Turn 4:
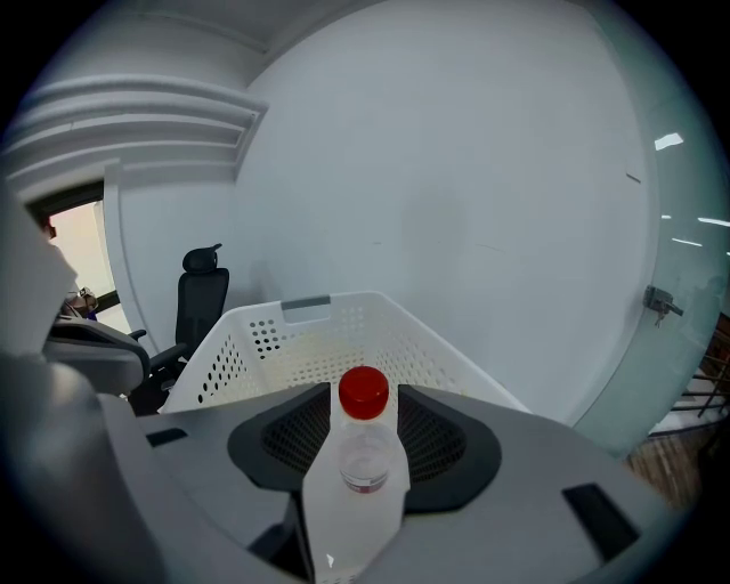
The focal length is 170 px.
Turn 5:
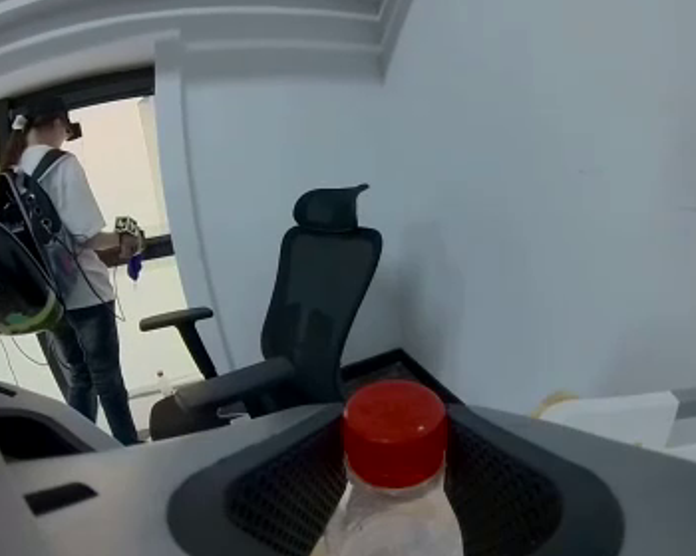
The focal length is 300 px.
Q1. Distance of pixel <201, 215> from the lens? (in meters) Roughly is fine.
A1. 1.30m

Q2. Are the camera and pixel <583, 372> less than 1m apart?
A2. yep

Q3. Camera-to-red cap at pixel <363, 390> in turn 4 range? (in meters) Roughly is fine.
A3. 0.10m

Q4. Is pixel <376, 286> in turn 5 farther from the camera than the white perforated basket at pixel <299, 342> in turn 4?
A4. yep

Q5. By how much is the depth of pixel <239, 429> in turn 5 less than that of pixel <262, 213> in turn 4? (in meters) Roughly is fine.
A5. 0.98m

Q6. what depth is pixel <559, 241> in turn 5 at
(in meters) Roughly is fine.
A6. 0.68m

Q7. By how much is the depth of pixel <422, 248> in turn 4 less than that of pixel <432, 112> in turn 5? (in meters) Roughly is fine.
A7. 0.43m

